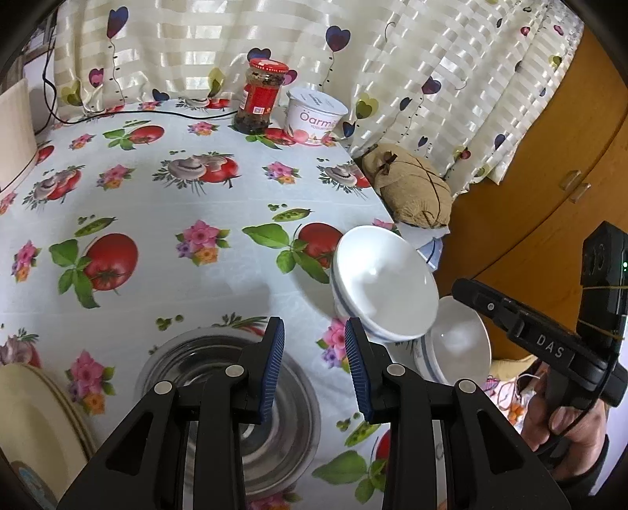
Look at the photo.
lens-to-point (501, 245) distance = 69.3 centimetres
est. distance point (447, 323) to point (353, 425) = 15.6 centimetres
point (234, 391) depth = 7.0 centimetres
further back: point (447, 323) or point (353, 425) = point (447, 323)
